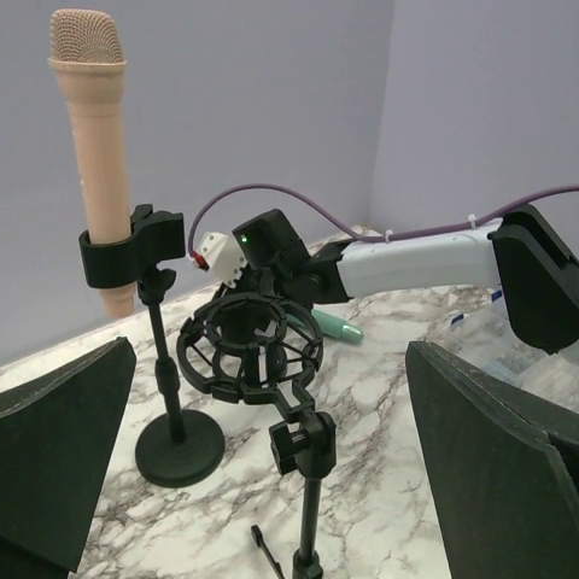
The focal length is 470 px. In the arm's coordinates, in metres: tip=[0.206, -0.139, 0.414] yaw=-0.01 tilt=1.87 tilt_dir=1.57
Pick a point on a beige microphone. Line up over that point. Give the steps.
Beige microphone: pixel (87, 60)
Spot straight below the gripper: below the image
Offset right in the image ≈ -0.130 m
Offset up in the image ≈ 0.227 m
Image right, in the arm's axes = (cos(yaw), sin(yaw)) = (cos(-0.01), sin(-0.01)) = (1.000, -0.010)
Image up, in the arm's axes = (-sin(yaw), cos(yaw)) = (0.010, 1.000)
Move = offset right · image right + offset up · image up = -0.130 · (1.000, -0.010) + 0.227 · (0.010, 1.000) = (-0.128, 0.228) m
Goal = tip + move = (0.206, -0.139) + (-0.128, 0.228) = (0.078, 0.089) m
Length of the move = √((-0.128)² + 0.228²) = 0.261 m
Already lined up (within 0.02 m)? 0.261 ≥ 0.02, so no
